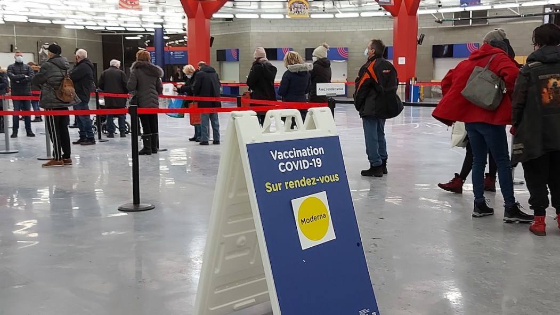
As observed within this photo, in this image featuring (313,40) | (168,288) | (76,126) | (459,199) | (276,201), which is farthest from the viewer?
(313,40)

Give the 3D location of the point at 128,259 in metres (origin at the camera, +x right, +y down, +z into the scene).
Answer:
(-0.91, 0.61, 3.28)

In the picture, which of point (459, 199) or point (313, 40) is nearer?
point (459, 199)

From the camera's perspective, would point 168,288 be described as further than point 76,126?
No

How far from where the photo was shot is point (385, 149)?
6039mm

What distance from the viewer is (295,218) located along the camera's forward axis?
2.08m

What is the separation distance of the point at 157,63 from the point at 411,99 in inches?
453

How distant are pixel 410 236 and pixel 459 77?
132cm

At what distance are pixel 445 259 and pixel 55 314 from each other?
2183 mm

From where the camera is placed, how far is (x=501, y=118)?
3922 mm

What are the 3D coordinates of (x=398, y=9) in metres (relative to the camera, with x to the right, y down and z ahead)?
(3.85, -4.79, 17.61)

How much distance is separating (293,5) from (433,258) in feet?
48.8

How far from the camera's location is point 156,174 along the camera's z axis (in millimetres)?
6141

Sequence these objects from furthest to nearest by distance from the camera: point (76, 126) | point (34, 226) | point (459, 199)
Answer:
point (76, 126) → point (459, 199) → point (34, 226)

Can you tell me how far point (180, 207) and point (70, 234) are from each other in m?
1.00

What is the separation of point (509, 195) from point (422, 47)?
61.3ft

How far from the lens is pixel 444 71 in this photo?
70.0ft

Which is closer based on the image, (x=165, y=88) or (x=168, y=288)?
(x=168, y=288)

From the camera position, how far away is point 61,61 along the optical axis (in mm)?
6418

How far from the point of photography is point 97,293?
2.76 metres

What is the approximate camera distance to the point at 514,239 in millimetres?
3684

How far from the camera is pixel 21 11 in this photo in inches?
838

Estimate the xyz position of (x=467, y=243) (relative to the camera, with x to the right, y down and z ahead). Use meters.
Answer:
(1.24, 0.57, 3.61)
